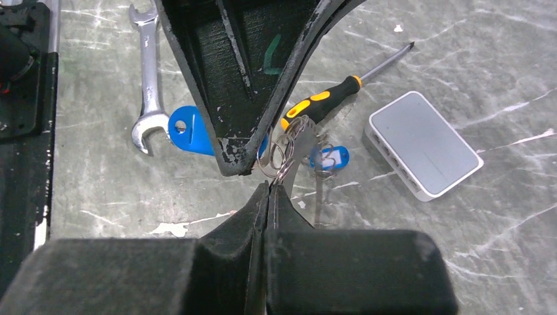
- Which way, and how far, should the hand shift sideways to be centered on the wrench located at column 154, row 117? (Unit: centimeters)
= left by 14.0
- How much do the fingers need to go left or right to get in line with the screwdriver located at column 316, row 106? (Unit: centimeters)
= right by 3.9
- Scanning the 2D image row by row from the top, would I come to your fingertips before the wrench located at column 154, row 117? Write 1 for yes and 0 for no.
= 0
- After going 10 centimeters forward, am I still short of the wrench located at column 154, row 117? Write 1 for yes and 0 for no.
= 1
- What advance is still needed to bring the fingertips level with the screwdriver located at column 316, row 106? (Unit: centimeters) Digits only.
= 14.9
